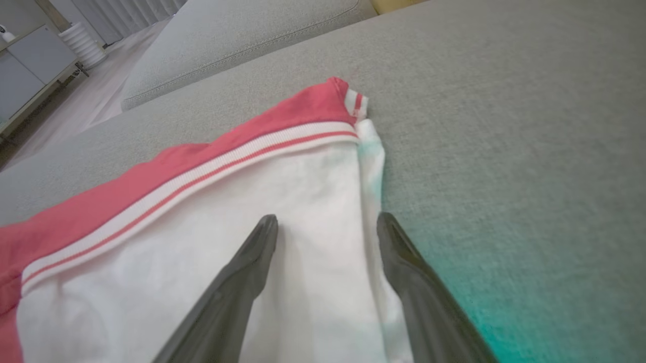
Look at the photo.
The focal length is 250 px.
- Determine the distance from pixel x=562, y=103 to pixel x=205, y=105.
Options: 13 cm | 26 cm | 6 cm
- 26 cm
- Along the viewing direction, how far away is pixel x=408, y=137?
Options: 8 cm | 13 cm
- 13 cm
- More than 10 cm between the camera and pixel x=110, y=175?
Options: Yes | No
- Yes
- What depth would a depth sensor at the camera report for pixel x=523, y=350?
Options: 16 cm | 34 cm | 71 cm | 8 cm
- 8 cm
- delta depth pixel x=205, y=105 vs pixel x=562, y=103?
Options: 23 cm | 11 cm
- 11 cm
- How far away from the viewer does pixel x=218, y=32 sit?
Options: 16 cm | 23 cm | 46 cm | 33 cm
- 46 cm
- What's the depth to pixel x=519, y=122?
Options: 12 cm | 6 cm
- 12 cm
